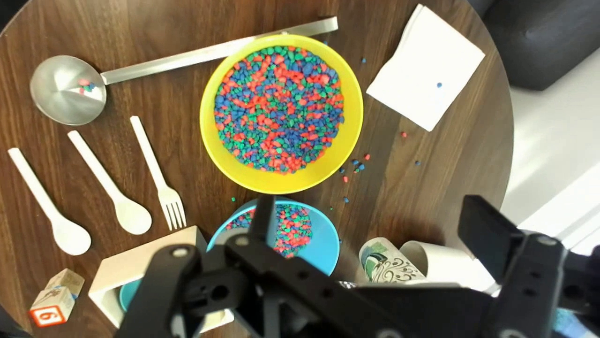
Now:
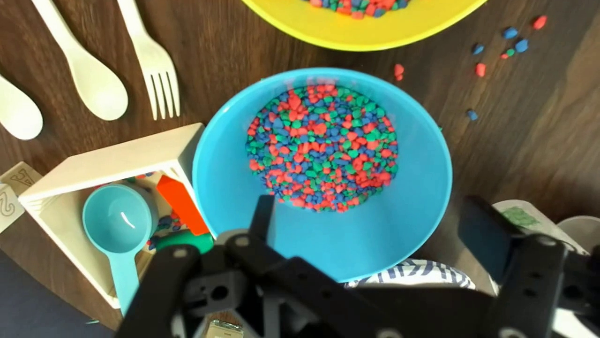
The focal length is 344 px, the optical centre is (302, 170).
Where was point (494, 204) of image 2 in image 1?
[367, 242]
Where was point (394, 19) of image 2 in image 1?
[302, 173]
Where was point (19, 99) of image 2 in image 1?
[74, 230]
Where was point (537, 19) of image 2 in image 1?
[366, 155]
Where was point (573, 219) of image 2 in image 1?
[406, 243]
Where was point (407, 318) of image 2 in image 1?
on the gripper
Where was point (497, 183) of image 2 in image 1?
[366, 230]
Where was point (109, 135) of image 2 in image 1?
[134, 242]
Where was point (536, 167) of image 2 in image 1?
[383, 219]
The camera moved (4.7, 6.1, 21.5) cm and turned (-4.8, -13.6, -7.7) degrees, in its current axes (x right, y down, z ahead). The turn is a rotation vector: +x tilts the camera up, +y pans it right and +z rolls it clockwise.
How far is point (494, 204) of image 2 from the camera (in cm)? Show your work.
Match in image 1: (367, 242)
Lens distortion: small
With the camera's turn undone = (367, 242) rotated by (4.8, 13.6, 7.7) degrees = (446, 231)
Parallax in x = 446 - 494 = -48 px
Pixels from centre = 446 - 302 = 144 px
Depth = (focal length * move right - pixels from centre * move ahead) / parallax = (344 * 4.7 - 144 * 21.5) / (-48) = (1616.8 - 3096) / (-48) = -1479.2 / (-48) = 30.8 cm
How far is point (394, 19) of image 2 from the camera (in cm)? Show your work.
Match in image 1: (302, 173)
Lens distortion: small
With the camera's turn undone = (302, 173) rotated by (4.8, 13.6, 7.7) degrees = (387, 149)
Parallax in y = 149 - 19 = 130 px
Pixels from centre = 149 - 170 = -21 px
Depth = (focal length * move down - pixels from centre * move ahead) / parallax = (344 * 6.1 - (-21) * 21.5) / 130 = (2098.4 - (-451.5)) / 130 = 2549.9 / 130 = 19.6 cm
